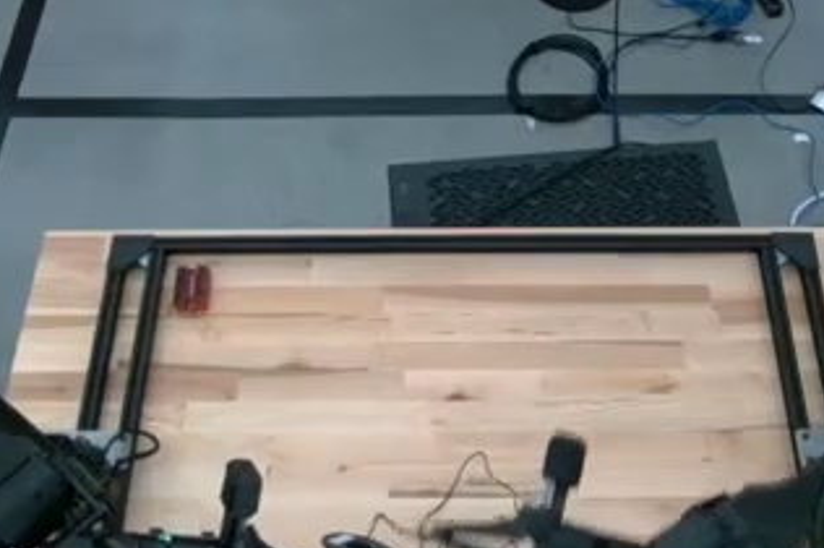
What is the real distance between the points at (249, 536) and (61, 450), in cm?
33.7
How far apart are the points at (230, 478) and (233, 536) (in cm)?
5.0
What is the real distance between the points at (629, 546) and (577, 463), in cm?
7.1
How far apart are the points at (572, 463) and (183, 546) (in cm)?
30.6
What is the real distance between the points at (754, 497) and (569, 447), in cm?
14.8
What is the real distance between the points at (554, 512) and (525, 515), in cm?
2.2
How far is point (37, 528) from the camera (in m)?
0.59
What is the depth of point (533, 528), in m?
0.62
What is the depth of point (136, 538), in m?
0.63
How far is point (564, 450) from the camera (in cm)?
62.4
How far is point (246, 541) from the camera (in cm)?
66.3
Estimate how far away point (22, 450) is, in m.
0.60
